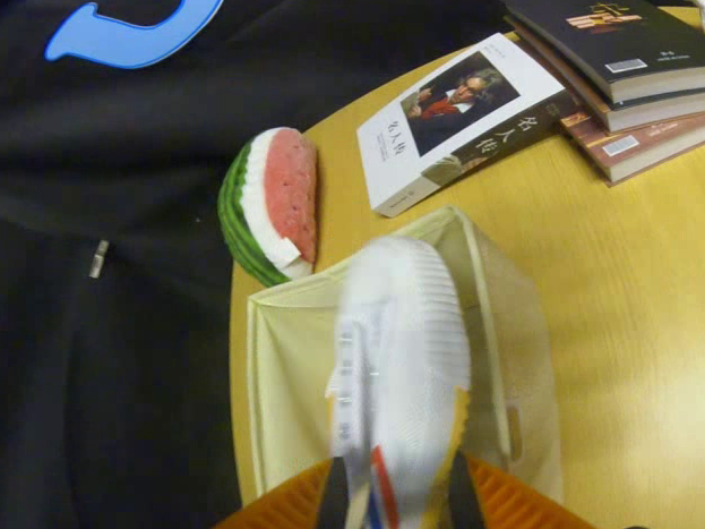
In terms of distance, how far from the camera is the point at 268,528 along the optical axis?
78 mm

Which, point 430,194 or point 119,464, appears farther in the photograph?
point 119,464

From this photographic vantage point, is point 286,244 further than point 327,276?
Yes

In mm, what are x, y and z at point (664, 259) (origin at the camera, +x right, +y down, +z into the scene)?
(275, -18, 246)

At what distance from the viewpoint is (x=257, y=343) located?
30.7cm

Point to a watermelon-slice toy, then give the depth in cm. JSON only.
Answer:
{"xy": [272, 203], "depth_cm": 49.3}

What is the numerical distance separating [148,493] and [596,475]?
3.139 feet

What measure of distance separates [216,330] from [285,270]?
26.06 inches

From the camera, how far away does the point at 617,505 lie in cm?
19.9

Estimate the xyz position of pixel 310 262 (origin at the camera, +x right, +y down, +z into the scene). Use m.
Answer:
(-0.060, -0.005, 0.531)

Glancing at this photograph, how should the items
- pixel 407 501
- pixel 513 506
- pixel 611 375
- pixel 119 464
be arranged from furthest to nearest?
pixel 119 464, pixel 611 375, pixel 407 501, pixel 513 506

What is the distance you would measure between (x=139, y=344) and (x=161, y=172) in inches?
20.15

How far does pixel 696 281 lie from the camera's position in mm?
219

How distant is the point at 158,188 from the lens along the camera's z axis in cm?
87.0

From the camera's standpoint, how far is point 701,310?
210mm

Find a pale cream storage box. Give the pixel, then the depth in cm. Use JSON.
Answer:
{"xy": [282, 383], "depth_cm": 30.0}

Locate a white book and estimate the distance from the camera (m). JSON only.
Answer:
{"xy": [457, 117], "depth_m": 0.382}

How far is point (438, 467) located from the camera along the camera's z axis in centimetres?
11.7

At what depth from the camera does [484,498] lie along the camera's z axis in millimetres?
90

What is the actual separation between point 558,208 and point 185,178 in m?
0.85

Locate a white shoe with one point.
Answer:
(397, 393)
